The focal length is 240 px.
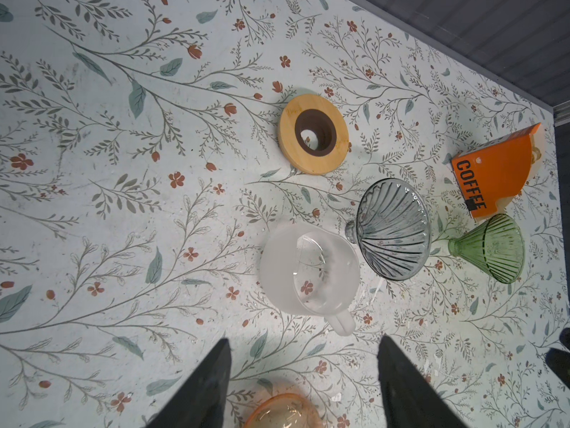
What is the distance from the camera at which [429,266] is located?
15.01 inches

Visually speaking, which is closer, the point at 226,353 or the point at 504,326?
the point at 226,353

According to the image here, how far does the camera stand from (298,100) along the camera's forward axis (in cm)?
30.8

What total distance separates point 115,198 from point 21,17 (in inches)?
7.22

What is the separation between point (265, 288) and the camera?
273mm

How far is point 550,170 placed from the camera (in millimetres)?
530

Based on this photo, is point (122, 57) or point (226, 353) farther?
point (122, 57)

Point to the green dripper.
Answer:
(491, 248)

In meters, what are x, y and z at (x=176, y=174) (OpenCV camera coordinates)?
(-0.120, -0.042, 0.281)

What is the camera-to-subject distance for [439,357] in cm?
36.6

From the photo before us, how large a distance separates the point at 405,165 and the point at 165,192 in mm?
357

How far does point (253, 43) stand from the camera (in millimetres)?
327

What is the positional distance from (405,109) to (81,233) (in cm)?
47.3

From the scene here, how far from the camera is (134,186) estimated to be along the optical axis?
0.267 m

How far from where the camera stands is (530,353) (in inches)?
17.07

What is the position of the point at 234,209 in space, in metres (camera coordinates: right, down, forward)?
(-0.059, -0.005, 0.296)

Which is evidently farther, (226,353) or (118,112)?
(118,112)

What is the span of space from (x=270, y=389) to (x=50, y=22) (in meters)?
0.433

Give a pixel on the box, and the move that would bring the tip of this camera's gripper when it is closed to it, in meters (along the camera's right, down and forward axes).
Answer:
(491,174), offset (0.337, -0.113, 0.279)
